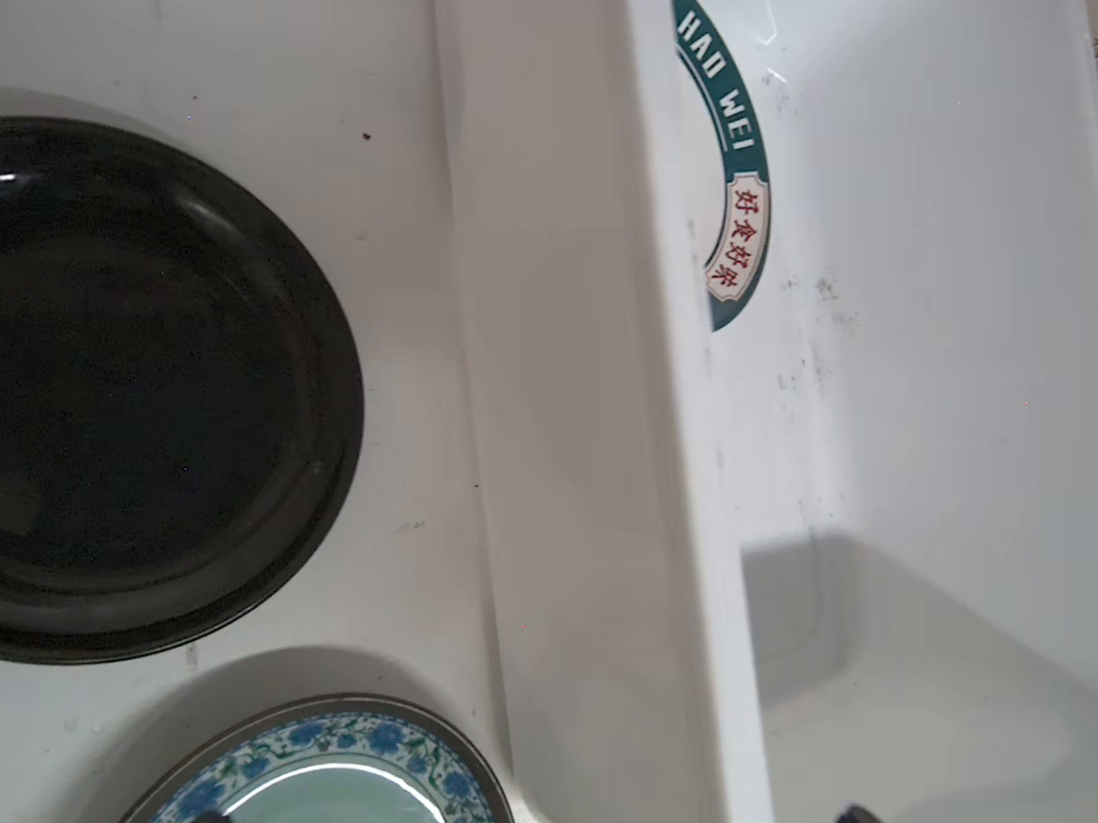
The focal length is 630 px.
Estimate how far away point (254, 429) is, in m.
0.214
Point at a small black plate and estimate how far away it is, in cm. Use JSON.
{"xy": [42, 386], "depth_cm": 18.7}
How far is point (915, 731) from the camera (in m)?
0.337
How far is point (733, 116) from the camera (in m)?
0.335
